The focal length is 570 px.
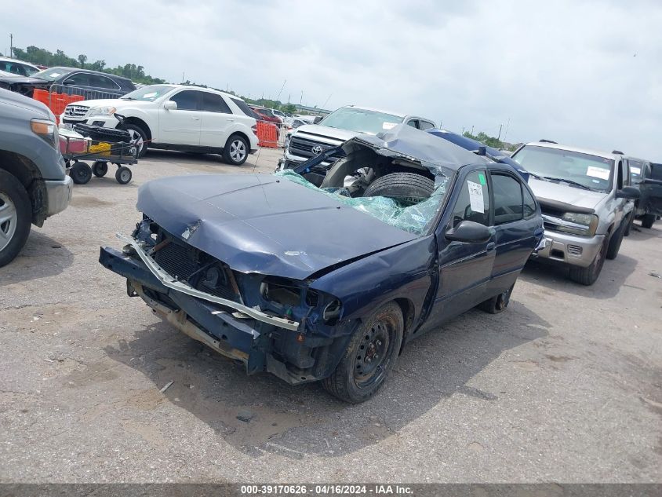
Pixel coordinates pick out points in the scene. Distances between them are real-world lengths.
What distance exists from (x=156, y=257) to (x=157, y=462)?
151 centimetres

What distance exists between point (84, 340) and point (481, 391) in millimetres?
3075

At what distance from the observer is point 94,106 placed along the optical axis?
38.7 ft

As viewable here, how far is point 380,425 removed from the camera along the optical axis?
3735 millimetres

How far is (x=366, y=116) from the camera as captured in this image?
1211 cm

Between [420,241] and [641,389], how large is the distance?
8.89 feet

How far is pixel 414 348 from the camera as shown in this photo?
16.8 ft

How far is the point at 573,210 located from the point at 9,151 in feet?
23.3

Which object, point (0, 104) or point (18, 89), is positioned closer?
point (0, 104)

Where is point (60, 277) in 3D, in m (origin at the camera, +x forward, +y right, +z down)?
(5.17, -2.47, 0.26)

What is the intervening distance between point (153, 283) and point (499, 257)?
10.5ft

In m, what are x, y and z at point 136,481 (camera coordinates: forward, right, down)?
(2.82, -0.97, 1.16)

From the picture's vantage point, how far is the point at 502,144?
1528 inches

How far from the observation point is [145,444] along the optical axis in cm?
311

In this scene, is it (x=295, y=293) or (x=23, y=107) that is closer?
(x=295, y=293)

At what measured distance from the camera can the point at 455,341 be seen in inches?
215

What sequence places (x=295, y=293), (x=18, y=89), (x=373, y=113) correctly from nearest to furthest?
(x=295, y=293) < (x=373, y=113) < (x=18, y=89)

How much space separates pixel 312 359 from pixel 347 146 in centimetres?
266

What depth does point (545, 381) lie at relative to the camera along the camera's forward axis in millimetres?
4927

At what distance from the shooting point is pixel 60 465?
112 inches

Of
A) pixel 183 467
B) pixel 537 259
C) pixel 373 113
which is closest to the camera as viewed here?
pixel 183 467

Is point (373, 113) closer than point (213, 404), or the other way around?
point (213, 404)

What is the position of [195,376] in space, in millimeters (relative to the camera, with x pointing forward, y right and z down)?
(3896, -929, 878)
